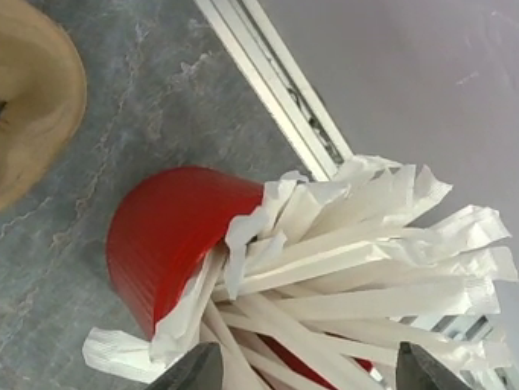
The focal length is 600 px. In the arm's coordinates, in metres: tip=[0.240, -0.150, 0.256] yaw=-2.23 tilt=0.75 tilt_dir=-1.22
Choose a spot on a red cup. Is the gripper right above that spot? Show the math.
Red cup: at (159, 244)
Where the gripper would land: (201, 274)
Error right in the image ≈ -0.006 m
Error up in the image ≈ 0.004 m
Image right, in the arm's axes = (cos(yaw), sin(yaw)) = (cos(-2.23), sin(-2.23)) = (-0.612, -0.790)
Image up, in the arm's axes = (-sin(yaw), cos(yaw)) = (0.790, -0.612)
Move = error right * image right + error up * image up = -0.006 * (-0.612, -0.790) + 0.004 * (0.790, -0.612) = (0.007, 0.002) m
New position = tip + move = (0.240, -0.150) + (0.007, 0.002) = (0.247, -0.148) m
Distance to move = sqrt(0.007^2 + 0.002^2) = 0.007 m
Lined up (within 0.02 m)? 0.007 < 0.02, so yes
